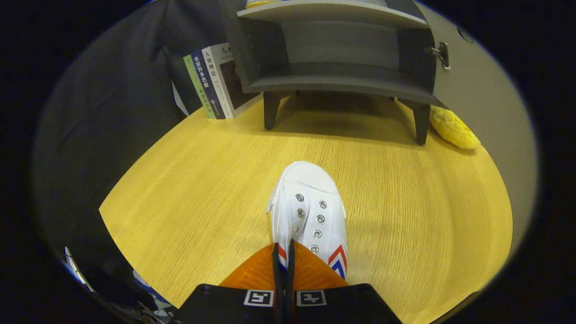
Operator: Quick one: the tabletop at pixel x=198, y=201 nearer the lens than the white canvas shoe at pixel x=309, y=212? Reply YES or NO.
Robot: NO.
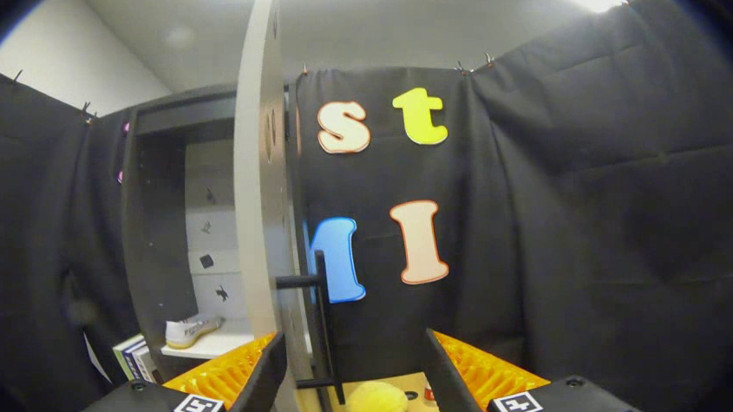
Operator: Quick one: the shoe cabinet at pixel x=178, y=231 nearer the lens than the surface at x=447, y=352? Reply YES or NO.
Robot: NO.
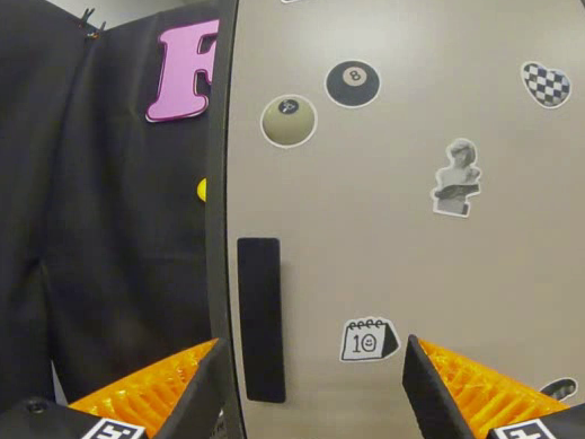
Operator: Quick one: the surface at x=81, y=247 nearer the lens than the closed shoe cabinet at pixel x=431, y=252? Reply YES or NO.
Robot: NO.
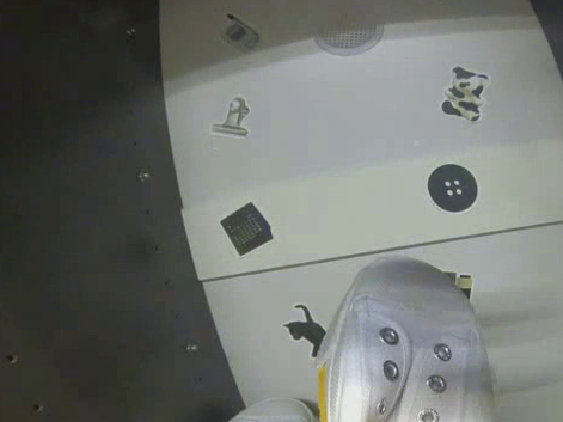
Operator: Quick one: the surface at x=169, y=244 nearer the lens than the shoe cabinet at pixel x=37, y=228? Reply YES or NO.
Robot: NO.
